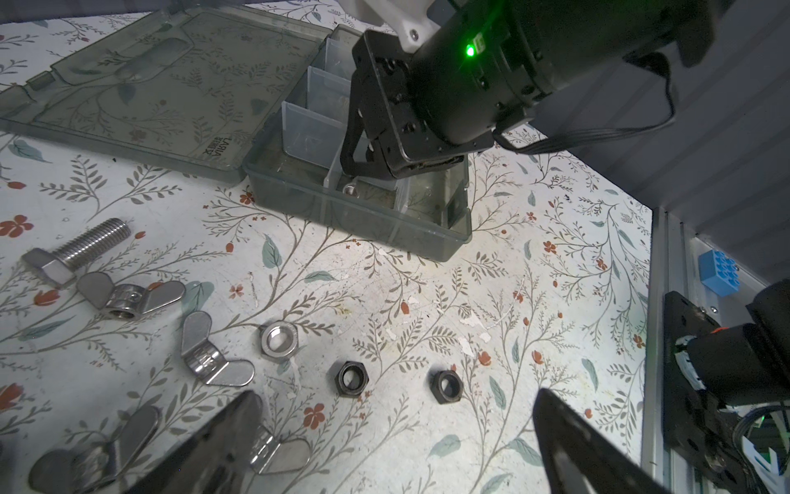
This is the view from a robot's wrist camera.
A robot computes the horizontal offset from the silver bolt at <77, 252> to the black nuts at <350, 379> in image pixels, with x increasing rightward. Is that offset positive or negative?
positive

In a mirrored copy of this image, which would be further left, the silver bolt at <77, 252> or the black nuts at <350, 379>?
the black nuts

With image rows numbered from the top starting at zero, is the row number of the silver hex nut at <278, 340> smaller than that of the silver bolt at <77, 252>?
no

